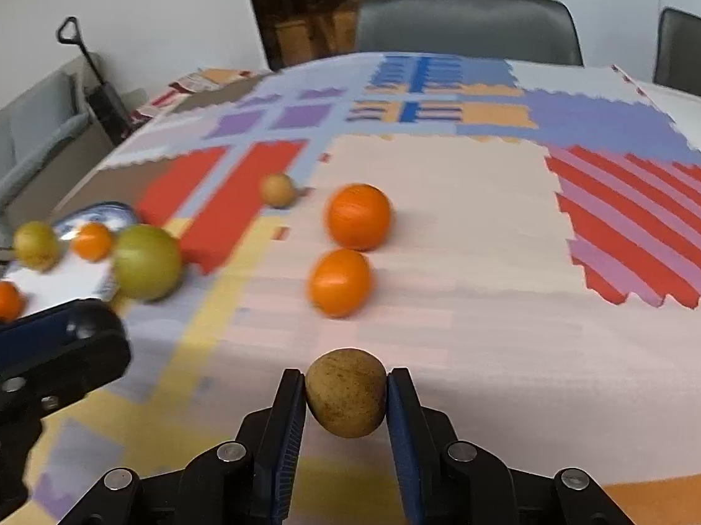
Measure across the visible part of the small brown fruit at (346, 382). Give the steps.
Real span ~ 2.9 cm
Edge pixels: (343, 348), (351, 438)
Span in pixels = sqrt((351 - 343)**2 + (438 - 348)**2) = 90 px
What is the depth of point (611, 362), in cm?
14.7
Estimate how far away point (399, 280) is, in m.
0.206
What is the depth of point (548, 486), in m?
0.068
